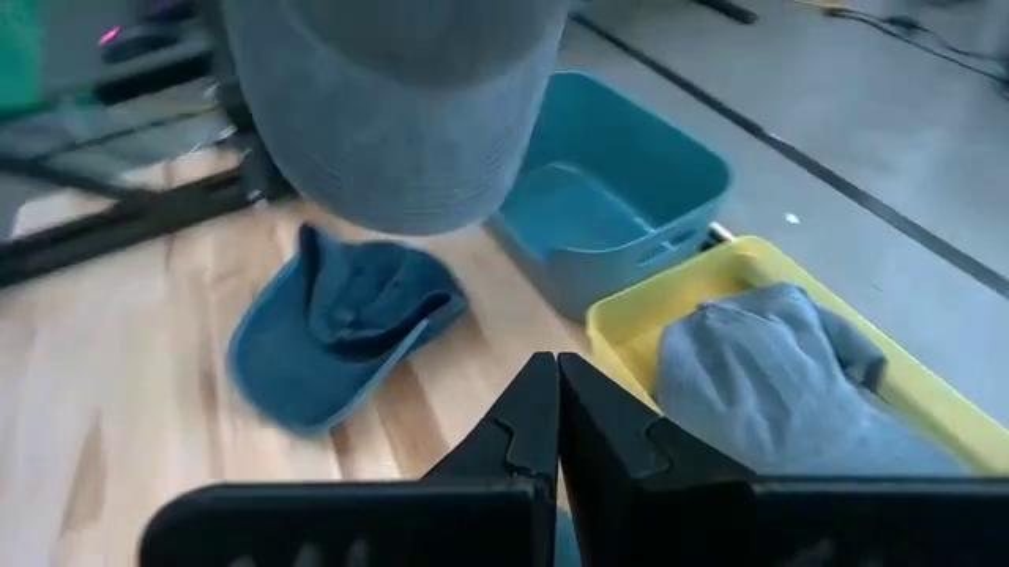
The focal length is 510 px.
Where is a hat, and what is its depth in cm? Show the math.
Location: (358, 300)
Edge pixels: (243, 393), (407, 248)
Size in pixels = sqrt((407 - 243)^2 + (393 - 248)^2) = 219 px
True size ≈ 20.5 cm
Depth = focal length * true size / size in pixels = 510 * 20.5 / 219 = 47.7 cm
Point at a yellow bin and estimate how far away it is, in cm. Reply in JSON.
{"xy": [744, 265], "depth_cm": 47.4}
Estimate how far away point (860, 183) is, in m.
1.85
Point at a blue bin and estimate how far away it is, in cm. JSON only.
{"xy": [604, 218], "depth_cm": 58.7}
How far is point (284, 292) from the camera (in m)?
0.47
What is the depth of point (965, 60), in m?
2.36
